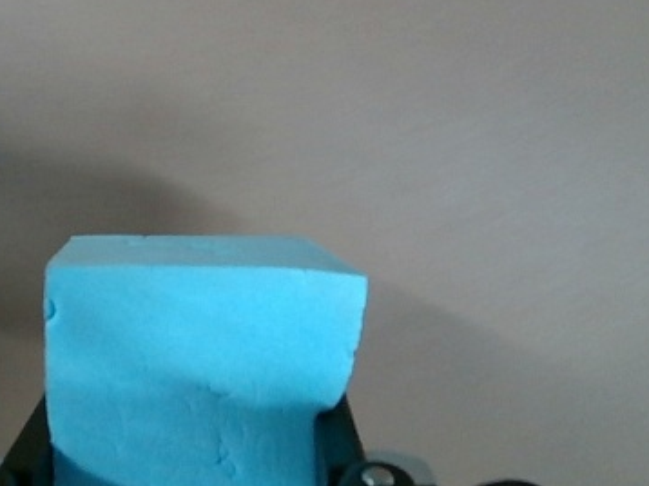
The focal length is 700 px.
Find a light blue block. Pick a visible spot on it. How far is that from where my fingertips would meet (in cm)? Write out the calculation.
Where the fingertips would meet: at (195, 410), depth: about 16.4 cm
Light blue block: at (198, 352), depth: about 12.9 cm
Forward = object depth - fingertip depth = 12.9 - 16.4 = -3.5 cm
Right of the fingertips: about 0.3 cm
Down from the fingertips: about -2.3 cm
Total distance = sqrt(forward^2 + right^2 + down^2) = sqrt((-3.5)^2 + 0.3^2 + (-2.3)^2) = 4.2 cm
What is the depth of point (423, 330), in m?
0.264
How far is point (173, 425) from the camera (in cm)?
13.0
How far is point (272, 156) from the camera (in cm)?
26.4
